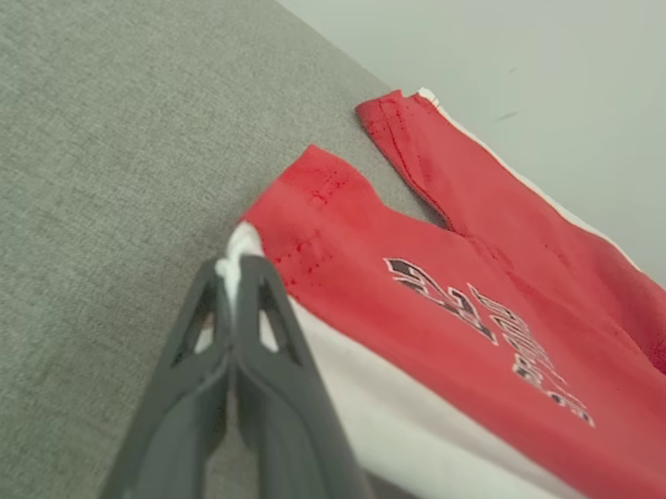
Between point (255, 50) and point (417, 22), the more distant from the lens is point (417, 22).
In the real scene, point (513, 115) and point (539, 36) are separated by 8 centimetres, point to point.
Going straight from point (255, 50) to point (136, 368) covers 21 centimetres.
Measured from the camera, point (513, 115) is 65 centimetres away.
Straight-line distance, point (128, 26) to point (25, 139): 9 centimetres.
The distance from the camera to point (136, 368) is 16 centimetres.
For point (539, 36) versus point (128, 26), the deeper object is point (539, 36).
Point (25, 139) lies at roughly 17 centimetres from the camera.
